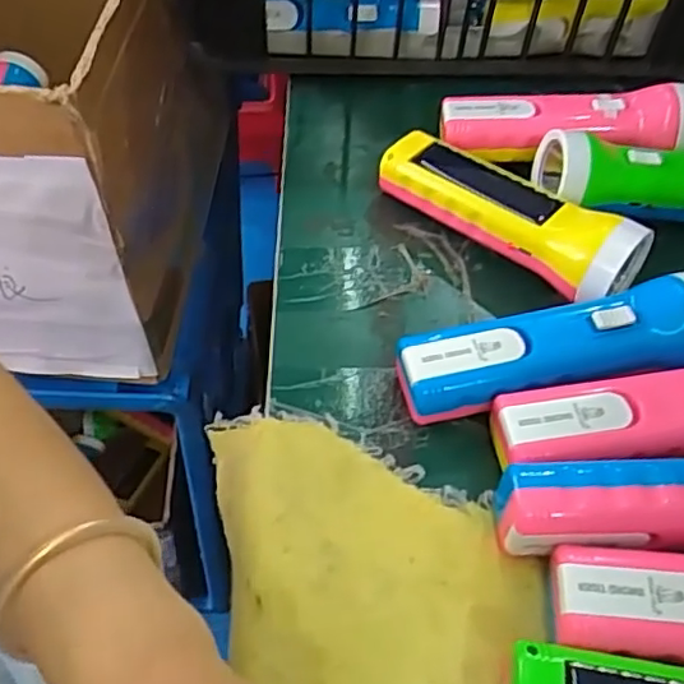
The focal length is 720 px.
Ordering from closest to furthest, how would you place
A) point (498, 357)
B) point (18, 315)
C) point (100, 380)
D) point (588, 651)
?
point (588, 651), point (498, 357), point (18, 315), point (100, 380)

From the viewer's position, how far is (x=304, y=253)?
432 mm

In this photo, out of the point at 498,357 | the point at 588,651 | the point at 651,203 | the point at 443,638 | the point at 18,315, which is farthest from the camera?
the point at 18,315

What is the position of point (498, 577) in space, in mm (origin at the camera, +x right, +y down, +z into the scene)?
(68, 103, 314)

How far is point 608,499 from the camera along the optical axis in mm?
298

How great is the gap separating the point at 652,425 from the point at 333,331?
16.8cm

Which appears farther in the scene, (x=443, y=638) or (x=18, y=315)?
(x=18, y=315)

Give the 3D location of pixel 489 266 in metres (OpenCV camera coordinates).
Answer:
(0.087, -0.045, 0.426)

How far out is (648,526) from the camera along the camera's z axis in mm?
296

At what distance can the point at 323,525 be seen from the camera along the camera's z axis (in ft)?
1.07

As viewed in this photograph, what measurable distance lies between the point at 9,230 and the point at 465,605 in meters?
0.34

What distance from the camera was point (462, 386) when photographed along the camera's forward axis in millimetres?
346

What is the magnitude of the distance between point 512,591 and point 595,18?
40.8 centimetres

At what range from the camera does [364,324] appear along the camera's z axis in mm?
402

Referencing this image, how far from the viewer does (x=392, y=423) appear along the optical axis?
36.4cm

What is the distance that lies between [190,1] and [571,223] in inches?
14.51

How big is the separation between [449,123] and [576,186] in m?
0.09

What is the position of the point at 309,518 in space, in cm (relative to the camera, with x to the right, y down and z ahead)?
(-1.5, 8.1, 33.0)

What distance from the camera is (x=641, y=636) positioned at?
0.902 ft

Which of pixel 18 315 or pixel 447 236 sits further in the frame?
pixel 18 315

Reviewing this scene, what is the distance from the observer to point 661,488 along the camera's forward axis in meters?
0.30

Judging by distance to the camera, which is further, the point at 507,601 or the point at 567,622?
the point at 507,601

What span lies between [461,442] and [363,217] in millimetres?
172
